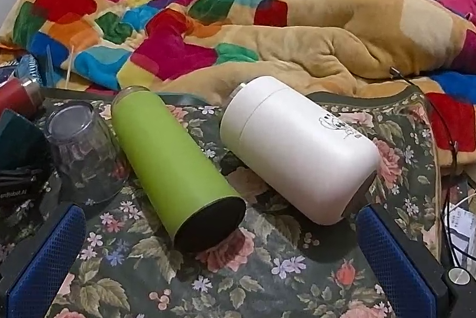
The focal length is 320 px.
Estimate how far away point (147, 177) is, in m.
0.266
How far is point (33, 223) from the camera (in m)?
0.277
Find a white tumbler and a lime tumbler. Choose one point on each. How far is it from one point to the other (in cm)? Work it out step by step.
White tumbler: pixel (307, 154), depth ≈ 23.6 cm
Lime tumbler: pixel (200, 210), depth ≈ 22.0 cm
Gap across the image ≈ 8.8 cm
Depth gap = 23.6 − 22.0 = 1.6 cm
Total distance = √(gap across the image² + depth gap²) = √(8.8² + 1.6²) = 8.9 cm
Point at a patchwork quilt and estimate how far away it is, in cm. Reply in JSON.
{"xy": [118, 21], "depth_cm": 79.9}
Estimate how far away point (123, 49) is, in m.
0.689
